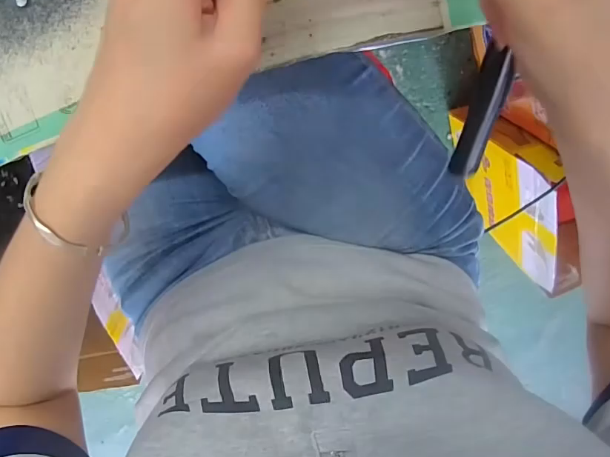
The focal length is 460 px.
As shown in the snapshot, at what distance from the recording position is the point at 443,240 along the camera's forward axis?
360mm

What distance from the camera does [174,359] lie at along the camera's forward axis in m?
0.315

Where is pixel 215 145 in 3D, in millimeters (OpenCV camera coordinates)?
(-63, -59, 313)

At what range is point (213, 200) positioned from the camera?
39.7cm

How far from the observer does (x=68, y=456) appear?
0.706ft

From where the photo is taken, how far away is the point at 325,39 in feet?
0.767

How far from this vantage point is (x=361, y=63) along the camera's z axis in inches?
12.10

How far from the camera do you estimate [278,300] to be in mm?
303

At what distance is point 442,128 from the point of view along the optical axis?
960 mm

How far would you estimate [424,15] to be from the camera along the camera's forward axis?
9.13 inches
